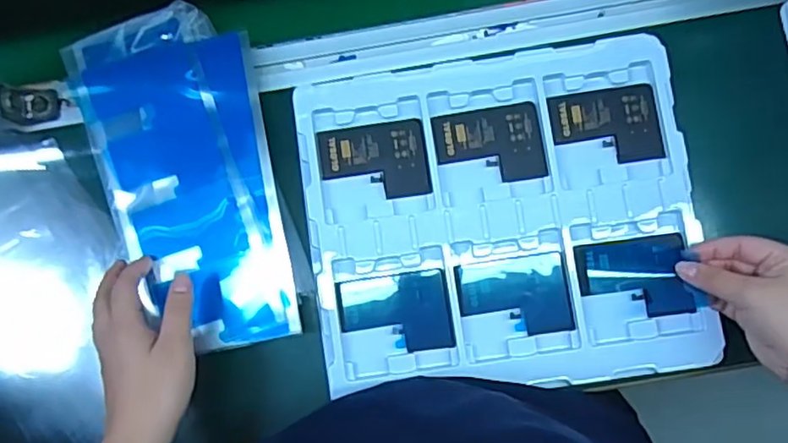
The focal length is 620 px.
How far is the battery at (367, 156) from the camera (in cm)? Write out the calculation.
Opposite edges: (318, 159), (427, 159)
Actual size: about 9.5 cm
Apparent size = 427 - 318 = 109 px
Depth = focal length * actual size / apparent size = 620 * 9.5 / 109 = 54.0 cm
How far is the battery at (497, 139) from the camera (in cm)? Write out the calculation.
Opposite edges: (436, 156), (542, 138)
Actual size: about 9.2 cm
Apparent size = sqrt((542 - 436)^2 + (156 - 138)^2) = 108 px
Depth = focal length * actual size / apparent size = 620 * 9.2 / 108 = 52.8 cm
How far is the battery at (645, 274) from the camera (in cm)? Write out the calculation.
Opposite edges: (581, 293), (695, 293)
Actual size: about 9.5 cm
Apparent size = 695 - 581 = 114 px
Depth = focal length * actual size / apparent size = 620 * 9.5 / 114 = 51.7 cm
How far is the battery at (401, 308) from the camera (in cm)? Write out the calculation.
Opposite edges: (340, 321), (449, 307)
Actual size: about 9.3 cm
Apparent size = sqrt((449 - 340)^2 + (321 - 307)^2) = 110 px
Depth = focal length * actual size / apparent size = 620 * 9.3 / 110 = 52.4 cm
